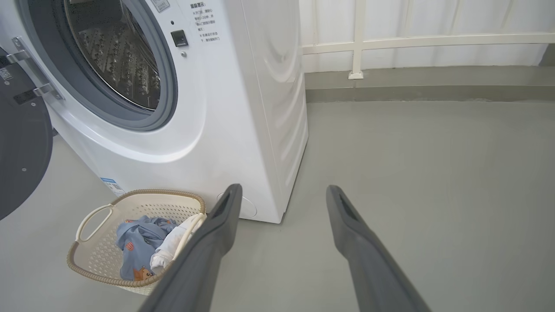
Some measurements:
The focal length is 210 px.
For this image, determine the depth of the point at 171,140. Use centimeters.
46.0 cm
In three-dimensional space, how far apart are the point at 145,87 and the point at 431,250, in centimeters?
78.9 cm
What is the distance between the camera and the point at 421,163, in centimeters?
64.2 cm
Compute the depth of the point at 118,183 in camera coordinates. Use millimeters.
625 mm
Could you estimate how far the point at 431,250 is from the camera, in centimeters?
44.1 cm
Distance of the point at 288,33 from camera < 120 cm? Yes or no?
yes
